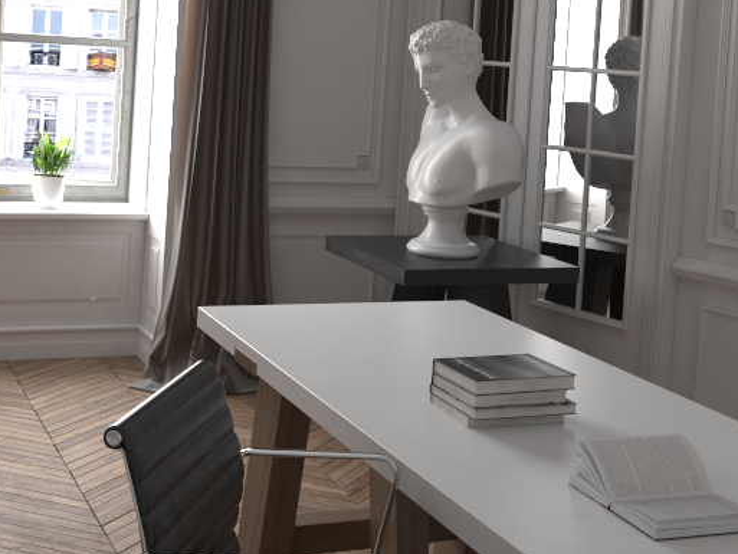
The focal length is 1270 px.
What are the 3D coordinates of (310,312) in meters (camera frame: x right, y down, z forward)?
(-0.18, 0.10, 3.84)

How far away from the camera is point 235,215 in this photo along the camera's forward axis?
5720mm

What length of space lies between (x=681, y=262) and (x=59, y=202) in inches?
112

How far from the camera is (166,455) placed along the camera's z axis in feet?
7.24

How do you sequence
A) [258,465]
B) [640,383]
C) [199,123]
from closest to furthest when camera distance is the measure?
[640,383] < [258,465] < [199,123]

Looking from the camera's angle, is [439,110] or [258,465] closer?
[258,465]

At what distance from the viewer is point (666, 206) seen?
16.1 feet

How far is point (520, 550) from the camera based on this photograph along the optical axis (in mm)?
2183

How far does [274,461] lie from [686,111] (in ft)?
7.63

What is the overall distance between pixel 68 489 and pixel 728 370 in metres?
2.42

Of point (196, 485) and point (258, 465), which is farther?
point (258, 465)

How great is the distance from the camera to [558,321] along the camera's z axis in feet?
17.8

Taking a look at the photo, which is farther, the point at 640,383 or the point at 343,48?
the point at 343,48

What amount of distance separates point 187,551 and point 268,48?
371 cm

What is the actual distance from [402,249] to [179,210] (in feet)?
3.72

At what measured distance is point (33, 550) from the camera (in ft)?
12.8

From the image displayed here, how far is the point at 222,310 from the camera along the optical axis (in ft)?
12.4

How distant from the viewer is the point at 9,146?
348 inches

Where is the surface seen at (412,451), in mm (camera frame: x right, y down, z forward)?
(85, 344, 2640)

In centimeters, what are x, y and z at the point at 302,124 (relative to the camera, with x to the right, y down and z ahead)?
(-31, -71, 594)

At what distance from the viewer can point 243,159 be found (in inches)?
224

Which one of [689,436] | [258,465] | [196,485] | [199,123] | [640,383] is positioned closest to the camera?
[196,485]

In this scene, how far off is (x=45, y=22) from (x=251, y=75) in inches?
145
